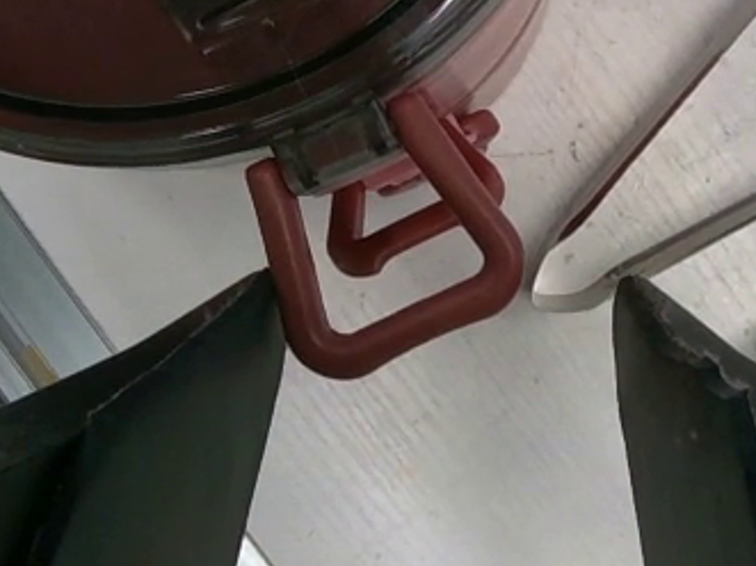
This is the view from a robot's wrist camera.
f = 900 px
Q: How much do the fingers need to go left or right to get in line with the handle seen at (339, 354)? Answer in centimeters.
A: left 1.6
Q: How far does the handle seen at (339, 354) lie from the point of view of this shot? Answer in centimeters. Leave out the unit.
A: 13.7
